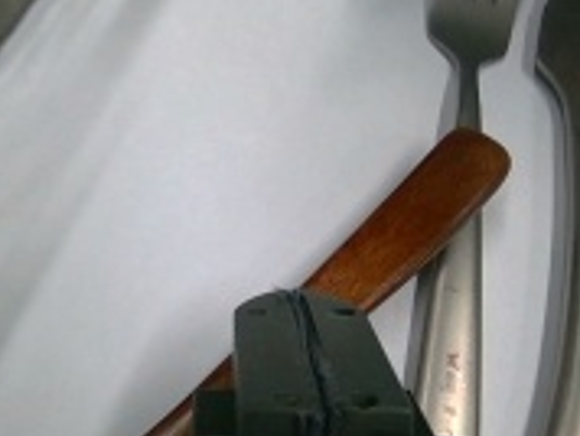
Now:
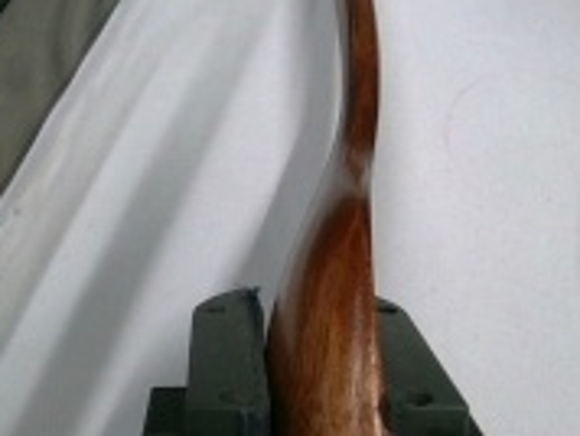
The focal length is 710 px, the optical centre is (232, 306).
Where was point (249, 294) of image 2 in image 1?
out of view
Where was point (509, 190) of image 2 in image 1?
hidden
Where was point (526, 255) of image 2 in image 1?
out of view
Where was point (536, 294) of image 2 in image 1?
out of view
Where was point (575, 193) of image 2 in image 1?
hidden
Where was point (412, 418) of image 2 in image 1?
on the gripper
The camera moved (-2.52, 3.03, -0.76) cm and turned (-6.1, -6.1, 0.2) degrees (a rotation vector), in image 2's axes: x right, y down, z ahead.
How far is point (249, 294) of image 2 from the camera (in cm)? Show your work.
Same point in image 1: out of view, so can't triangulate
Estimated depth: about 9.9 cm
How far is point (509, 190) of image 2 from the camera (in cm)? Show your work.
Same point in image 1: hidden, so can't triangulate
Estimated depth: about 13.4 cm
